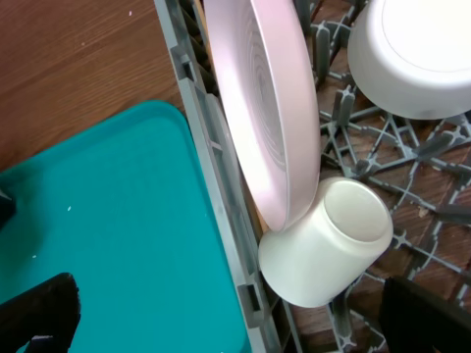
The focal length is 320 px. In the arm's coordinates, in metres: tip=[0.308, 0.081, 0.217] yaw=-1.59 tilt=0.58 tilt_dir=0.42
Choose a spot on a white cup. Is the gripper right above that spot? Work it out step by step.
White cup: at (315, 255)
Going straight down, the gripper lands at: (277, 243)
Offset right in the image ≈ 0.024 m
Offset up in the image ≈ -0.005 m
Image right, in the arm's axes = (cos(yaw), sin(yaw)) = (cos(-1.59), sin(-1.59)) = (-0.019, -1.000)
Image up, in the arm's axes = (-sin(yaw), cos(yaw)) = (1.000, -0.019)
Move = offset right × image right + offset up × image up = 0.024 × (-0.019, -1.000) + (-0.005) × (1.000, -0.019) = (-0.005, -0.024) m
Target = tip + move = (0.308, 0.081) + (-0.005, -0.024) = (0.303, 0.057) m
Distance to move = √((-0.005)² + (-0.024)²) = 0.025 m
Lined up (within 0.02 m)? 0.025 ≥ 0.02, so no
